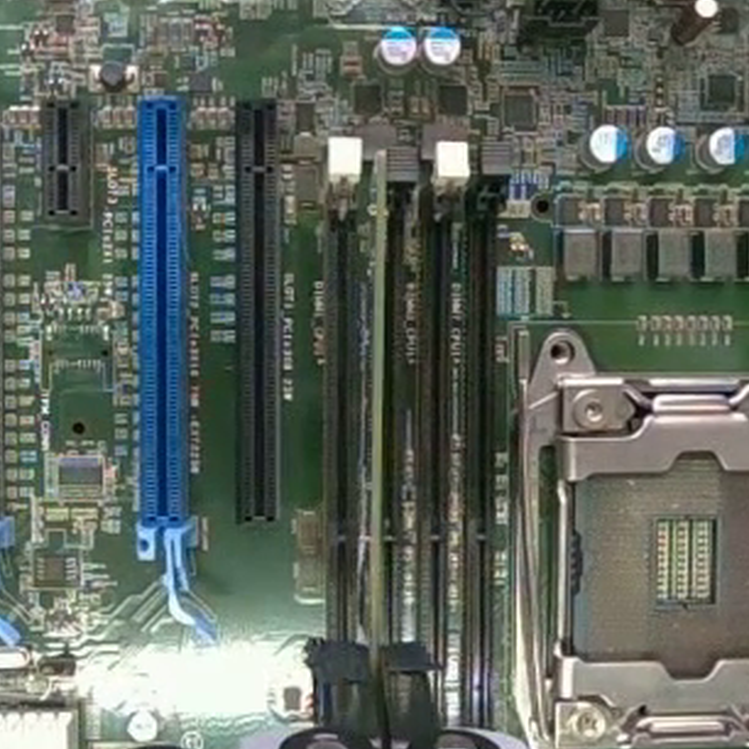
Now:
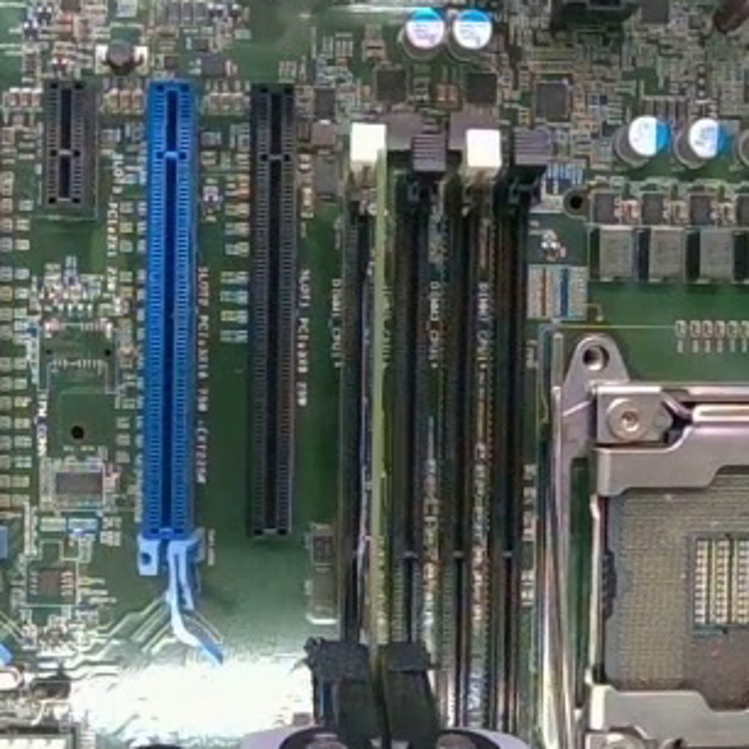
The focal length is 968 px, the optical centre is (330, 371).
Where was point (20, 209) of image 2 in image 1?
[21, 220]
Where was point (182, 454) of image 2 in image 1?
[176, 447]
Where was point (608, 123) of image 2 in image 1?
[572, 131]
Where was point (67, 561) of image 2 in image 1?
[71, 548]
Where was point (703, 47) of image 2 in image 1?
[661, 58]
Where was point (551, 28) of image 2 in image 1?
[518, 42]
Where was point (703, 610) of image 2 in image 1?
[665, 587]
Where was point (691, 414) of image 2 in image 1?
[652, 404]
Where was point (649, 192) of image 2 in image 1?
[611, 195]
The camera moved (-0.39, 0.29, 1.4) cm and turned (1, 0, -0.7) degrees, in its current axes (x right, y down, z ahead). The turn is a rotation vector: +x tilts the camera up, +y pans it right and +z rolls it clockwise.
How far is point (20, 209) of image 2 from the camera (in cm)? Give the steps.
Match in image 1: (21, 220)
Lens distortion: small
With the camera's turn undone = (21, 220) rotated by (-1, 0, 0.7) degrees = (24, 234)
Parallax in y = 234 - 209 = 25 px
Pixels from centre = 234 - 371 = -137 px
Depth = (focal length * move down - pixels from centre * move ahead) / parallax = (968 * 0.29 - (-137) * 1.4) / 25 = (280.72 - (-191.8)) / 25 = 472.52 / 25 = 18.9 cm
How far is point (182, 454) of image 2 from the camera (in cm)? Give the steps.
Match in image 1: (176, 447)
Lens distortion: small
With the camera's turn undone = (176, 447) rotated by (-1, 0, 0.7) degrees = (175, 462)
Parallax in y = 462 - 454 = 8 px, too small to triangulate
Depth by eye ≈ 19.6 cm
